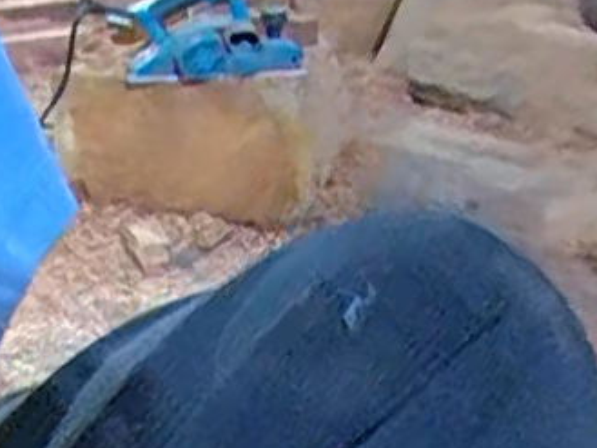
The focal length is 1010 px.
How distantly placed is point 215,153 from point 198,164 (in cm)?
2.8

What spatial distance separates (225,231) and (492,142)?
0.68 meters

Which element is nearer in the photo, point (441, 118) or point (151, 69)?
point (151, 69)

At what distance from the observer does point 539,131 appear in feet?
6.21

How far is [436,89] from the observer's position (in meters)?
1.97

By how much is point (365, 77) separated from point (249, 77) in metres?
0.85

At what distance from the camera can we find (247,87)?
1385 millimetres

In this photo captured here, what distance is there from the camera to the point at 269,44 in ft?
4.62

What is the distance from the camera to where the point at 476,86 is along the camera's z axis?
213.5 cm

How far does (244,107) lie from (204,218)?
0.622 ft

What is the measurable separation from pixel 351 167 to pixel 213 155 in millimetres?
407

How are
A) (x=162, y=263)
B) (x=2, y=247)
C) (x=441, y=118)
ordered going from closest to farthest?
(x=2, y=247) < (x=162, y=263) < (x=441, y=118)

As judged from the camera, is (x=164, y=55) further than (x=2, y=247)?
Yes

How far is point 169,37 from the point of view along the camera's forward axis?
143.8 centimetres

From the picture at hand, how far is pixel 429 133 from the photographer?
6.410ft

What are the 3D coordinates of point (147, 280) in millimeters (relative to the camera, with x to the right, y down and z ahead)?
(-199, 74, 1335)

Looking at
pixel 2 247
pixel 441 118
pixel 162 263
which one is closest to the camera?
pixel 2 247

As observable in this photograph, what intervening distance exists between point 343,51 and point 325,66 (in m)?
0.60

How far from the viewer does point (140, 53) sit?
1.45 metres

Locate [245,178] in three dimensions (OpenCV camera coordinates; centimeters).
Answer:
(-7.3, -6.2, 140.9)

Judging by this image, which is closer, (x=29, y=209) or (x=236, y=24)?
(x=29, y=209)

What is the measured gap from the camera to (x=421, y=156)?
197.3 centimetres

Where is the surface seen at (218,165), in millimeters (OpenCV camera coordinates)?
(-109, -79, 1391)
